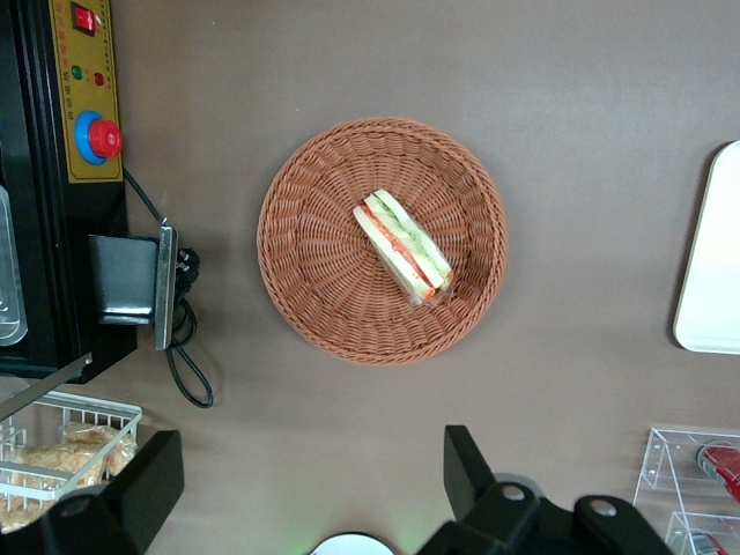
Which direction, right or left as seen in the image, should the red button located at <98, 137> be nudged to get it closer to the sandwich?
Right.
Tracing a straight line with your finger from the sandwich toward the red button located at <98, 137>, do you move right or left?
Left.
